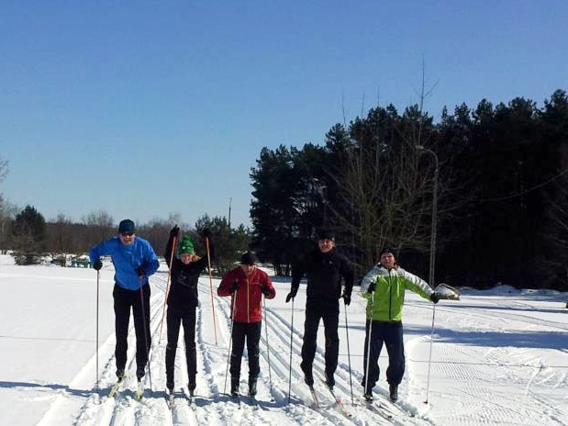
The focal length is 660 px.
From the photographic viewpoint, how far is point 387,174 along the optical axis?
28.4m

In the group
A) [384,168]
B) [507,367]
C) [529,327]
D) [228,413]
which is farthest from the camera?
[384,168]

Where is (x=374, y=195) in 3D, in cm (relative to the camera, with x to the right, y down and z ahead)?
(334, -66, 2408)

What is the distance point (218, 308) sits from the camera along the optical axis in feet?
63.9

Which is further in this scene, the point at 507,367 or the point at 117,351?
the point at 507,367

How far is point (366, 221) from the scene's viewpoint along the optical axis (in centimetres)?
2373

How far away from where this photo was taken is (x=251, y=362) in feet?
23.9

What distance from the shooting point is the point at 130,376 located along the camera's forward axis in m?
8.04

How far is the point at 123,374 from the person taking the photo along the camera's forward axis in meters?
7.46

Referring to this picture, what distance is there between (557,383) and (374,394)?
2.82m

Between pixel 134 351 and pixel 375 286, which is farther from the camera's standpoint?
pixel 134 351

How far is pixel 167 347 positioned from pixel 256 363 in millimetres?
994

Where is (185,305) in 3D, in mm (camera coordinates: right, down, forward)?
(-1067, 1002, 7130)

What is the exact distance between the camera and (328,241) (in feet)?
24.1

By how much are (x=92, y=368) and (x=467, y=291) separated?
36.5m

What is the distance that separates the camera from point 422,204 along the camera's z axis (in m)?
29.2

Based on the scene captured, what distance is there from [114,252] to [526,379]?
5748 millimetres

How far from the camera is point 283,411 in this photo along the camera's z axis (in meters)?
6.65

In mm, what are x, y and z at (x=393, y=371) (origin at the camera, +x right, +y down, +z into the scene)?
(1202, 1743, 7205)

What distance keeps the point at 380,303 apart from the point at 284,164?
5079cm

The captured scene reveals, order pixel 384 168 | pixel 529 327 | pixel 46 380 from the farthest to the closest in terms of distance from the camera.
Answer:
pixel 384 168 → pixel 529 327 → pixel 46 380

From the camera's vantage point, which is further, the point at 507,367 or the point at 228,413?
the point at 507,367

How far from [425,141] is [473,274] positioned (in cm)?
1750
